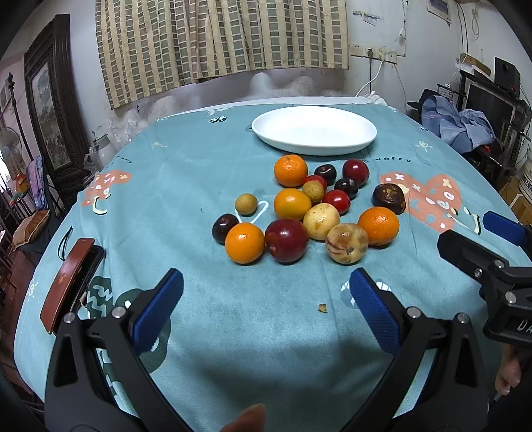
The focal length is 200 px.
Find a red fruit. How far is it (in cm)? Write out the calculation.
Location: (285, 236)
Opposite edges: (277, 219), (297, 259)
Apparent size = √((297 - 277)² + (259 - 219)²) = 45 px
Physical size ≈ 4.1 cm
Distance = focal length × physical size / apparent size = 200 × 4.1 / 45 = 18.2 cm
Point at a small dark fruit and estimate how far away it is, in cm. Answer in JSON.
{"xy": [348, 185], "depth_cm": 23.5}
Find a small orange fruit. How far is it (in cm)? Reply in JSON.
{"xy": [379, 222], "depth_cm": 17.1}
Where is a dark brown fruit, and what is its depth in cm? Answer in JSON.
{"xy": [388, 195], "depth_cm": 21.7}
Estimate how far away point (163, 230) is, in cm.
23.5
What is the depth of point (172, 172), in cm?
33.3
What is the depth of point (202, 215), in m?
0.250
